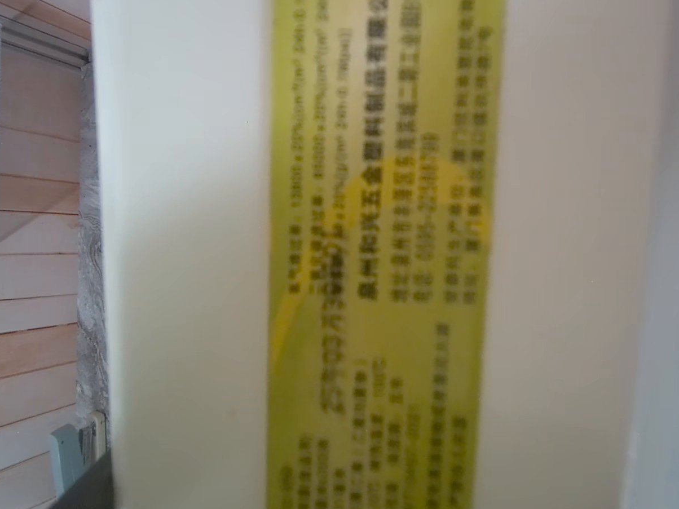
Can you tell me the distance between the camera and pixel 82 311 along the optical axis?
638 millimetres

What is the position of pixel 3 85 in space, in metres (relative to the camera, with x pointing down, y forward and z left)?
(-0.245, 0.551, 0.522)

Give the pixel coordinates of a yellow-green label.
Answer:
(387, 219)

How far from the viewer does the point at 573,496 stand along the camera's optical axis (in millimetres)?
58

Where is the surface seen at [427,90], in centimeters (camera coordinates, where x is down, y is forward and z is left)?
(-2.1, 5.0, -1.2)

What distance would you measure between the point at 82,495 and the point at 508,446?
0.064m

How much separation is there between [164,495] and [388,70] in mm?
67

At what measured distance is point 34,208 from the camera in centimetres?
59.5

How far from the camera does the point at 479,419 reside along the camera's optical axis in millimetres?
56

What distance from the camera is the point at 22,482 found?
0.621m

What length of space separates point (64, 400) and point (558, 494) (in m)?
0.811

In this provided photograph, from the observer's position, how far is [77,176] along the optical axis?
0.640m

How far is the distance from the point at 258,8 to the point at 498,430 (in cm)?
6.4

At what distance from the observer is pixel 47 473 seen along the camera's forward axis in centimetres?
64.8

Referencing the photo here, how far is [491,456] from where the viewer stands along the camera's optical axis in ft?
0.188
